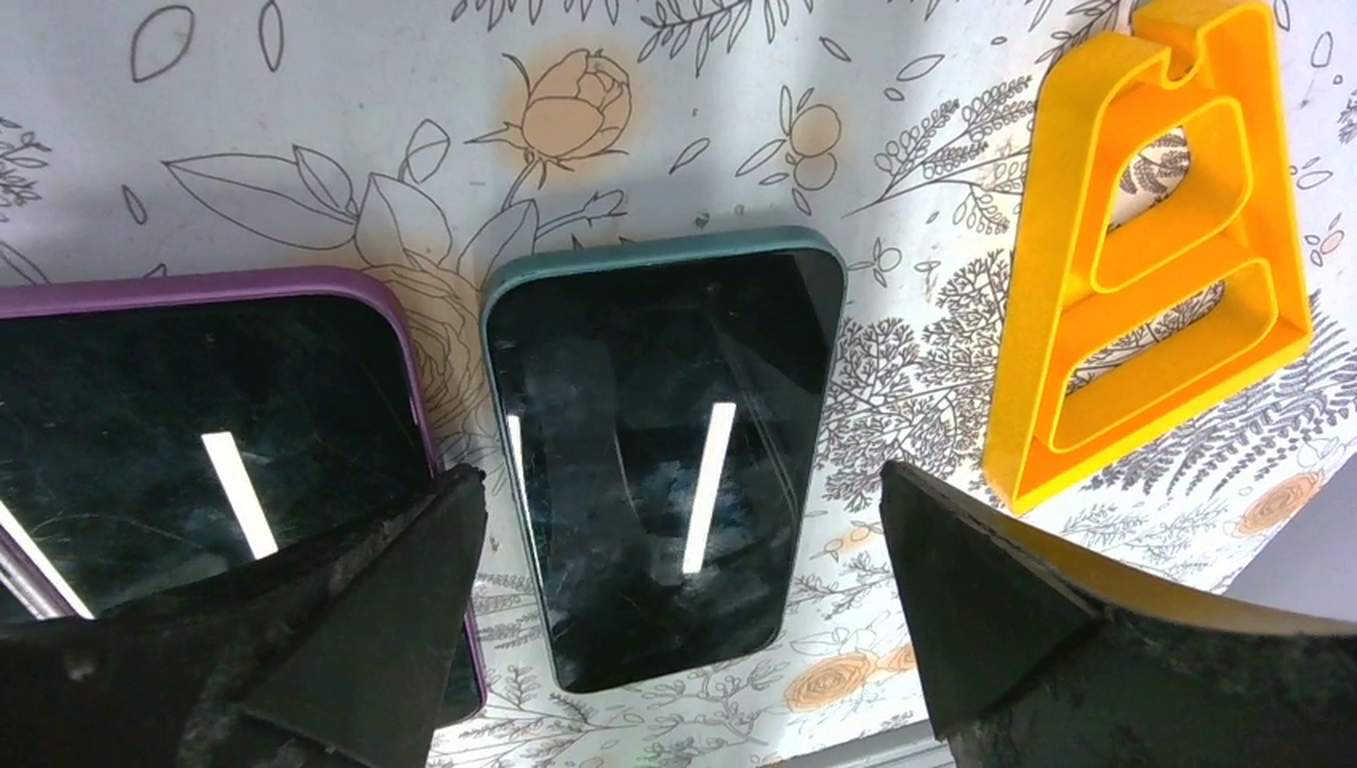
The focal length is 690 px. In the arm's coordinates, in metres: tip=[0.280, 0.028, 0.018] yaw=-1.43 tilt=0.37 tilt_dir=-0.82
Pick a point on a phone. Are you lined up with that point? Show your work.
Phone: pixel (656, 340)
Going straight down, the gripper lands at: (672, 455)
Error right in the image: about -0.002 m
Error up in the image: about 0.033 m
Image right, in the arm's axes = (cos(yaw), sin(yaw)) = (cos(-1.43), sin(-1.43)) = (0.140, -0.990)
Image up, in the arm's axes = (-sin(yaw), cos(yaw)) = (0.990, 0.140)
Move = error right * image right + error up * image up = -0.002 * (0.140, -0.990) + 0.033 * (0.990, 0.140) = (0.032, 0.007) m
Goal = tip + move = (0.280, 0.028) + (0.032, 0.007) = (0.312, 0.035) m
Distance to move = sqrt(0.032^2 + 0.007^2) = 0.033 m
Lined up (within 0.02 m)? 0.033 >= 0.02, so no
